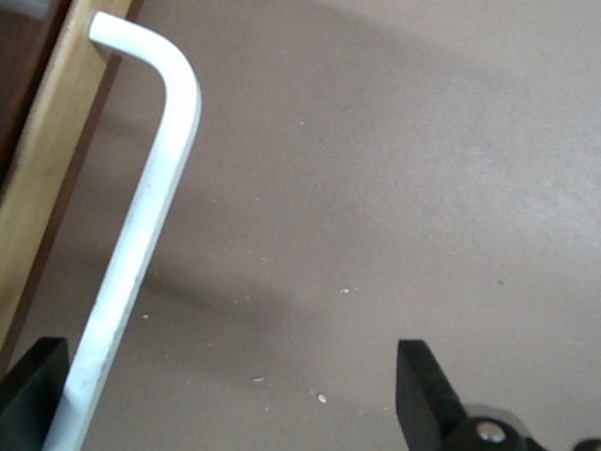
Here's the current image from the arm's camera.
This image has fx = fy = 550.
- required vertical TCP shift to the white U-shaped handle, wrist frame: up: 9cm
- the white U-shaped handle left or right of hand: left
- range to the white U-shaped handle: 13cm
